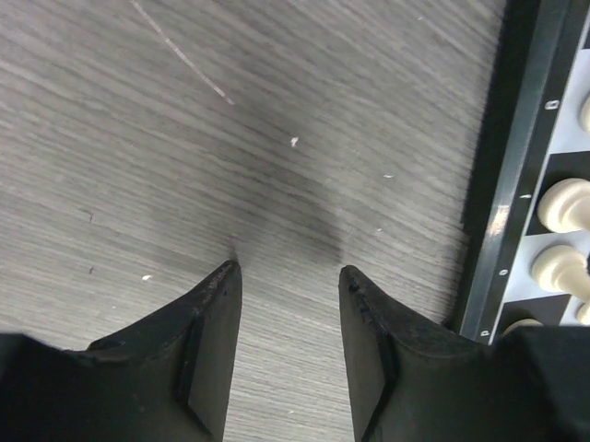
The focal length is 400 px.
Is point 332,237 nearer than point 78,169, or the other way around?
point 78,169

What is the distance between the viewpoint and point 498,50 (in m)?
0.127

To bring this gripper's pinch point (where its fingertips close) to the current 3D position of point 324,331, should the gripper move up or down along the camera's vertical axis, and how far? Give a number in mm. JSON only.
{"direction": "down", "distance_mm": 29}

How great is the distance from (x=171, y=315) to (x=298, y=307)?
80 mm

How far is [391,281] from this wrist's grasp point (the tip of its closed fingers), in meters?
0.047

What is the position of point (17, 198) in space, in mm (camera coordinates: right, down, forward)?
(-87, -7, 124)

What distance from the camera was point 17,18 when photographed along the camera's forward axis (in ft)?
0.335

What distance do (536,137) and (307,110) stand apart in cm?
7.3

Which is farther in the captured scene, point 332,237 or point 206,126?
point 332,237

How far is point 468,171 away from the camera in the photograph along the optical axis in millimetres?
147

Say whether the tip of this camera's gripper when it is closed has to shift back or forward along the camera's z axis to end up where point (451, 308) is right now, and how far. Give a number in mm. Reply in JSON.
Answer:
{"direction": "forward", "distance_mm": 32}

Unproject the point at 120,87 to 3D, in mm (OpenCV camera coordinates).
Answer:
(-50, -38, 114)

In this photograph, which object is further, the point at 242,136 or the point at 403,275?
the point at 403,275

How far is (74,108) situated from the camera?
0.114 meters

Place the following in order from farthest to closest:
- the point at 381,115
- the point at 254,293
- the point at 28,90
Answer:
the point at 254,293 → the point at 381,115 → the point at 28,90

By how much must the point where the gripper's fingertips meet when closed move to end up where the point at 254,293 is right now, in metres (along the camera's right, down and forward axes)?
(-0.013, 0.010, 0.008)

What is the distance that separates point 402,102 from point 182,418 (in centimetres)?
11.0

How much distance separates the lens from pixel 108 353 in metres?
0.066

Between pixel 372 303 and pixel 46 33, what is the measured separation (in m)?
0.111

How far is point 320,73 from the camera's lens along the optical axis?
0.122m

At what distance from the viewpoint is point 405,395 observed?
0.184ft

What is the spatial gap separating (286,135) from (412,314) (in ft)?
0.224

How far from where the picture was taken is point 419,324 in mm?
86

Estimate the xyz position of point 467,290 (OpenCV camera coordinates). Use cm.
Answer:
(7.0, 2.8, 15.9)

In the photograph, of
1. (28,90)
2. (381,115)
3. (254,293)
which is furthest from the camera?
(254,293)

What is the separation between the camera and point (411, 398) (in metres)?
0.053

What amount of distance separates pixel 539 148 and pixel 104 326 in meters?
0.168
